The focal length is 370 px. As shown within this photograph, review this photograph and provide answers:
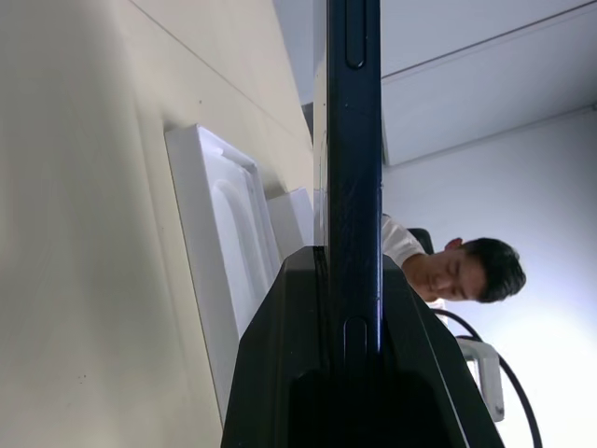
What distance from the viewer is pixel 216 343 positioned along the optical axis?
0.209 metres

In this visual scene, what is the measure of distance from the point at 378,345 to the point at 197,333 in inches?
6.74

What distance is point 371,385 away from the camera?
0.060m

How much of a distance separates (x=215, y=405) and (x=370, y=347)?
7.05 inches

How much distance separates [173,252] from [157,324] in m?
0.045

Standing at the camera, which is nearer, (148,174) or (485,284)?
(148,174)

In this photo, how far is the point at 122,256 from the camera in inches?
6.72

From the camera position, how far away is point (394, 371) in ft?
0.194

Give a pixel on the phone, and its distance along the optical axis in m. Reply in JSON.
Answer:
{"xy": [354, 139], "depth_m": 0.062}

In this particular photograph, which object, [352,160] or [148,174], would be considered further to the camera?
[148,174]

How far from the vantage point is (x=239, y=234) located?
0.280 m

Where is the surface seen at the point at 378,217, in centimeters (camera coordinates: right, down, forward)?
(1.3, -0.1, 6.1)

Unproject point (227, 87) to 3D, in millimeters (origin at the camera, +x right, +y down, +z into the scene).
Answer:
(-73, -145, 383)

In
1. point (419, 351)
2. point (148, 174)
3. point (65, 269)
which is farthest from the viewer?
point (148, 174)

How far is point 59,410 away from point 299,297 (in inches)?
4.27

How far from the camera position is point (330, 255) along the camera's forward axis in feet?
0.202

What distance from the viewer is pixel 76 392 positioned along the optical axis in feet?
0.428

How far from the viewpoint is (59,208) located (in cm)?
14.4

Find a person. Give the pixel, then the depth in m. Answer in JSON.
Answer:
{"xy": [466, 271], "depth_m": 0.947}
